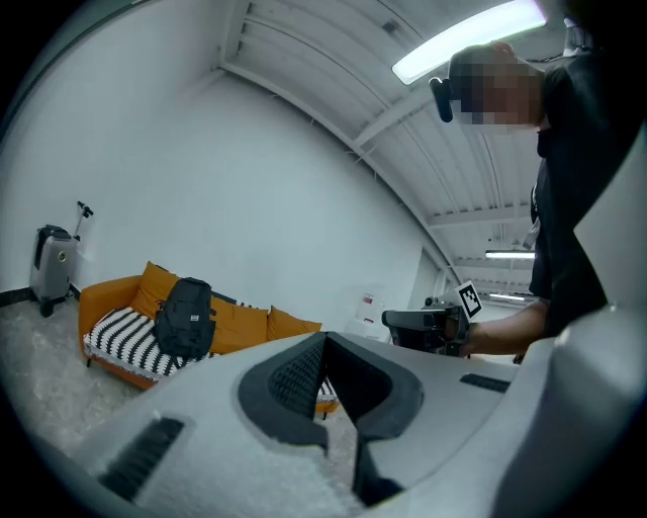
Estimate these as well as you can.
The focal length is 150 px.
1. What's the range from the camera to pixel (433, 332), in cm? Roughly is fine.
20
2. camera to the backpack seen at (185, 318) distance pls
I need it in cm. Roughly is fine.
61
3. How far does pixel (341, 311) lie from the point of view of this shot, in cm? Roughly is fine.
169
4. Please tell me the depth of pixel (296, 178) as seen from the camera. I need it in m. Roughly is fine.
1.42
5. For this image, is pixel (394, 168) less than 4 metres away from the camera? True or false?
true
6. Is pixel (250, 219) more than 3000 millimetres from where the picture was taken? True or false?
false
